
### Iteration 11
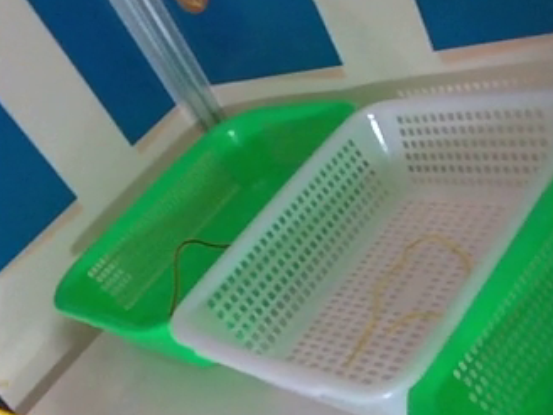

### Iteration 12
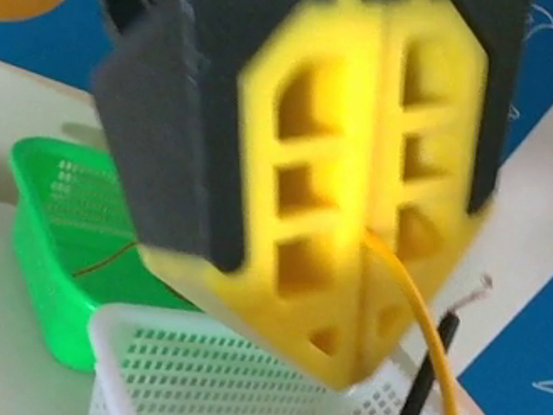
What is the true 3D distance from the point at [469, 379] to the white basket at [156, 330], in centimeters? 34.5 centimeters.
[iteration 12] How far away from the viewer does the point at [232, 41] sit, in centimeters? 7.7 centimeters.
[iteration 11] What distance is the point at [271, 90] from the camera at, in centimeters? 91.4 centimeters.
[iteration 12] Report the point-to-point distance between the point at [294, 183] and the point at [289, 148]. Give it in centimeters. 0.9 centimeters.
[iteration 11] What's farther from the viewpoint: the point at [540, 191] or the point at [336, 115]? The point at [336, 115].
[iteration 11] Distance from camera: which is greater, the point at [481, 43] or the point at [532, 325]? The point at [481, 43].
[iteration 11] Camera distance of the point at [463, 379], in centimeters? 42.0 centimeters.
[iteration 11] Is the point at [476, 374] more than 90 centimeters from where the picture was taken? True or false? False.
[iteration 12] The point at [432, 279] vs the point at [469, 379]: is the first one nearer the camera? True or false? True.
